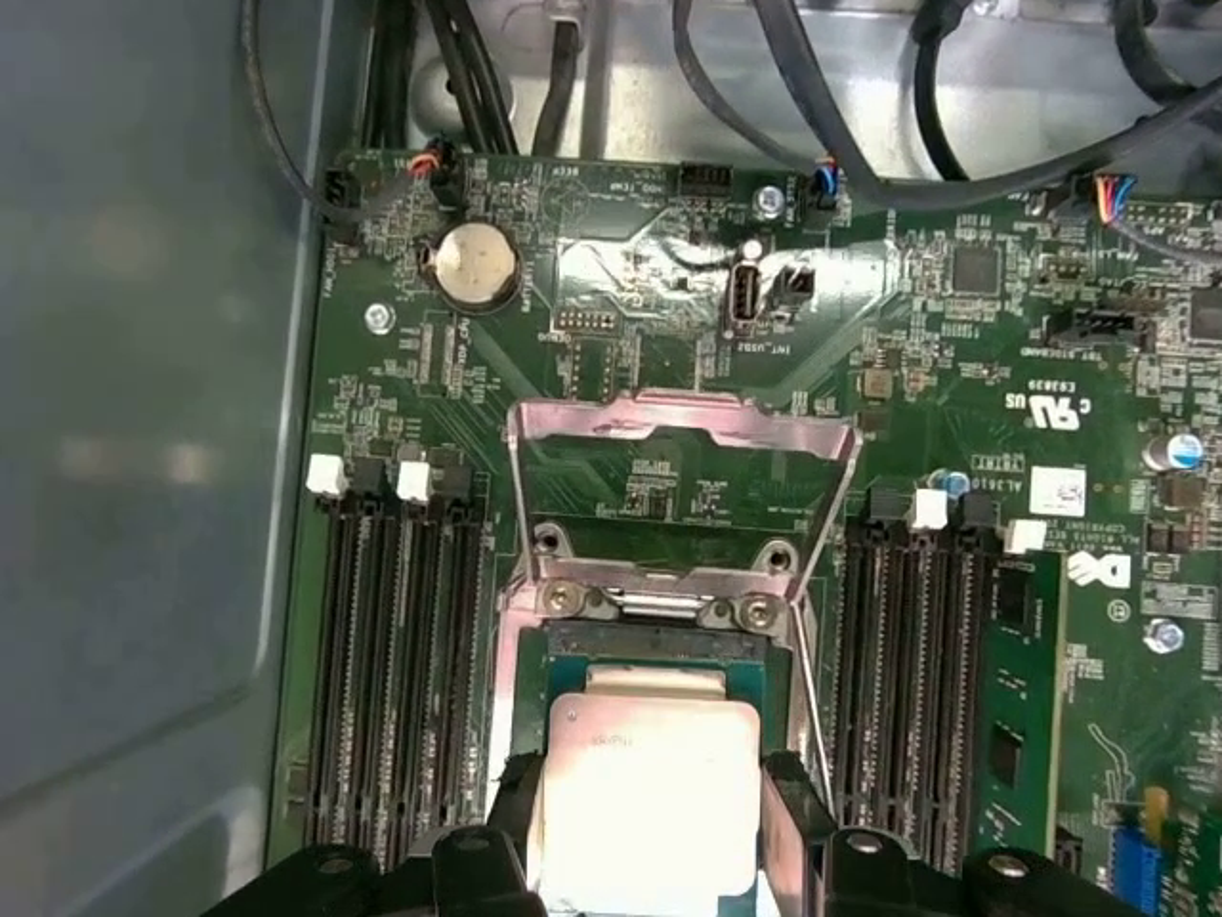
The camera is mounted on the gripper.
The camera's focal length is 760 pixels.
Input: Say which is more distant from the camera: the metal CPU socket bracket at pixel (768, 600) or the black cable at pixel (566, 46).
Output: the black cable
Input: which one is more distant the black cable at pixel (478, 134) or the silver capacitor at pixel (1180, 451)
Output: the black cable
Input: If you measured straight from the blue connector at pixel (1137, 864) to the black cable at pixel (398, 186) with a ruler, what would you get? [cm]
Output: 22.7 cm
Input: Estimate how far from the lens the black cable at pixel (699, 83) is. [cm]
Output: 13.8 cm
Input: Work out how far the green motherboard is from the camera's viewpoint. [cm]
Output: 16.5 cm
